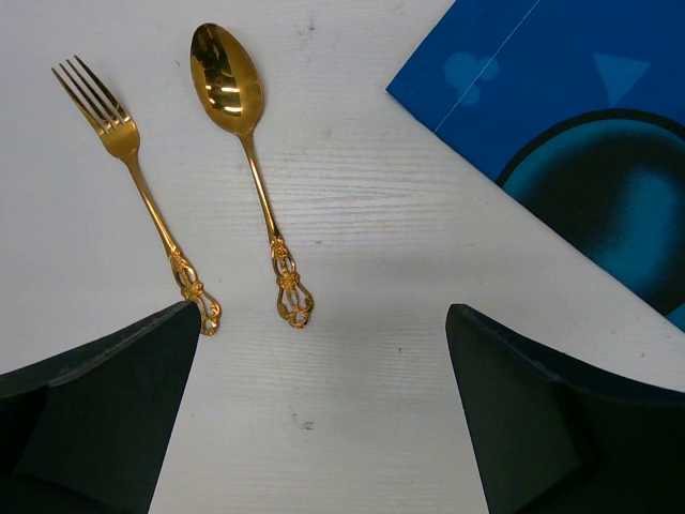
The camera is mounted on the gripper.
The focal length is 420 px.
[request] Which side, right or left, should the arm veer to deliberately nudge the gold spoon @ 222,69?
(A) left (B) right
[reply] A
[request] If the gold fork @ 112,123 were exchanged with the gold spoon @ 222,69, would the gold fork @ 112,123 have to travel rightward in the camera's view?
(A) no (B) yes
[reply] B
